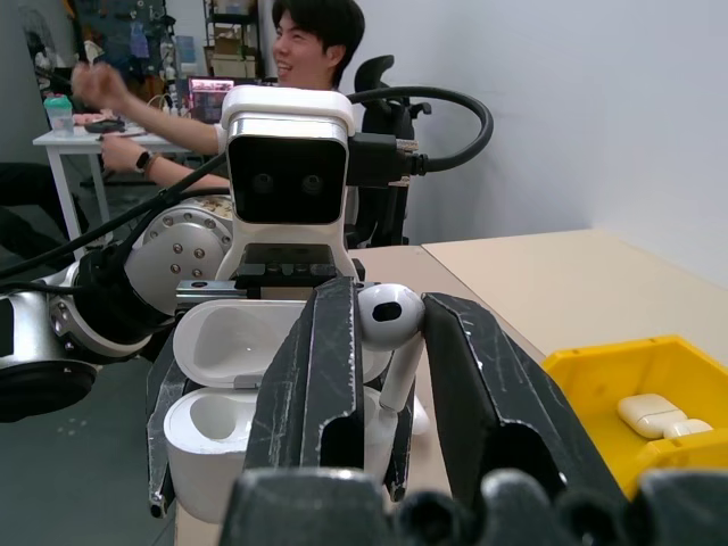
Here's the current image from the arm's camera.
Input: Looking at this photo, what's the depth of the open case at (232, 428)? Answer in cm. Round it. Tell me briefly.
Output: 12 cm from the camera.
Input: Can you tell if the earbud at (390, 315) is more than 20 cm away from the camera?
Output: Nope.
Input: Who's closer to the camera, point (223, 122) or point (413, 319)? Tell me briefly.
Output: Point (413, 319), it seems.
